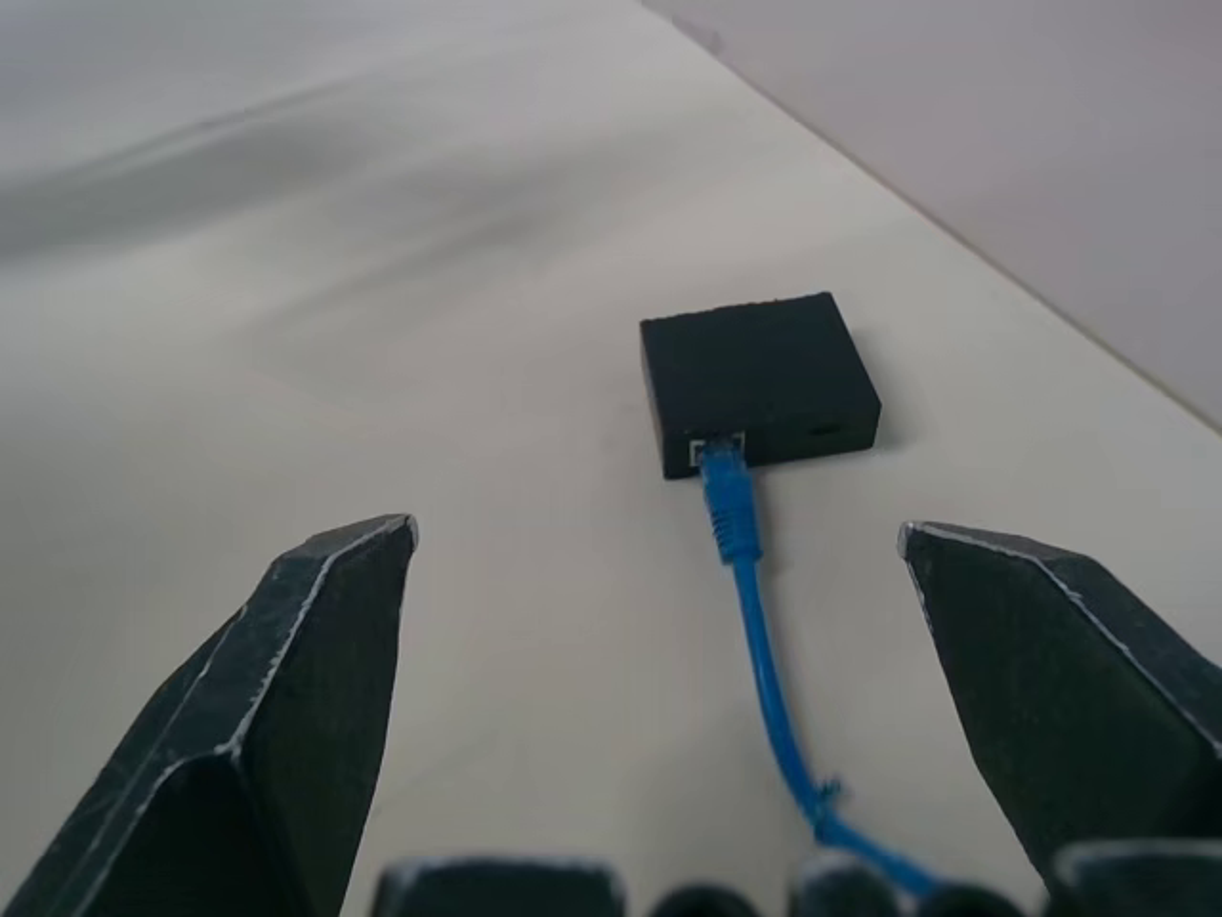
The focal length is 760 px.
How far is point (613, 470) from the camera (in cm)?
19.5
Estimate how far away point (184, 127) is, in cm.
34.1
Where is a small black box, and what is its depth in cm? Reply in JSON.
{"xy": [760, 373], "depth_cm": 19.1}
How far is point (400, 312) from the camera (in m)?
0.242
